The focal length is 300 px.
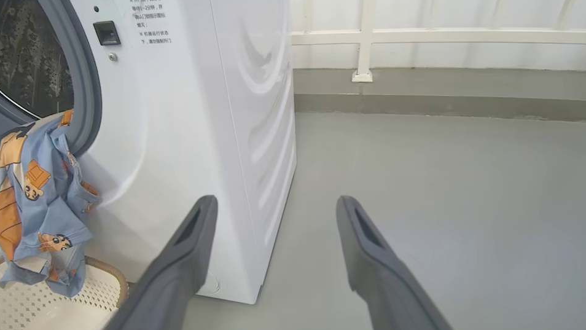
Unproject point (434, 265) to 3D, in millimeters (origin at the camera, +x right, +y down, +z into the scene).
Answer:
(263, 187, 583)

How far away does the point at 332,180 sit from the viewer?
791 millimetres

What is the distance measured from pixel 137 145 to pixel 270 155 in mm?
247

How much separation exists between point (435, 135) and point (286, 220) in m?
0.536

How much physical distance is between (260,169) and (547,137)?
0.866 metres

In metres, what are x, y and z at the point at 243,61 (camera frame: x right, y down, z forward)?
(-0.060, -0.129, 0.365)

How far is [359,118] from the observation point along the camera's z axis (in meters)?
1.042

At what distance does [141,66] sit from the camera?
26.7 cm

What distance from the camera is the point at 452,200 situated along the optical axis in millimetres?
710

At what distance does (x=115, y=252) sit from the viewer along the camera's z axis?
48.7 centimetres

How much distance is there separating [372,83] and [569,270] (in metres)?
0.735

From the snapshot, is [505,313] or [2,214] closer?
[2,214]

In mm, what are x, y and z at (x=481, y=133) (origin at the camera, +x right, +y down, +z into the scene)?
(552, -92, 913)

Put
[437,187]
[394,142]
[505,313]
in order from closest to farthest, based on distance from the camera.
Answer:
[505,313], [437,187], [394,142]

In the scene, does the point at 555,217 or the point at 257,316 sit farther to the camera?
the point at 555,217

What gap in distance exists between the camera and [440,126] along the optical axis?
96.2cm

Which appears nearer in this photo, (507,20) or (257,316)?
(257,316)

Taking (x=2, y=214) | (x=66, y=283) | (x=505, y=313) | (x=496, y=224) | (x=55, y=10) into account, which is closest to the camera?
(x=55, y=10)

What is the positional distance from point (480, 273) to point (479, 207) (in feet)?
0.584

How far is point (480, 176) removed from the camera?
2.517 feet

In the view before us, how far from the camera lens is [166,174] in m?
0.349

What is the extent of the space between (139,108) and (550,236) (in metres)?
0.762

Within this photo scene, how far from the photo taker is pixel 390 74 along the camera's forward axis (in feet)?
3.698
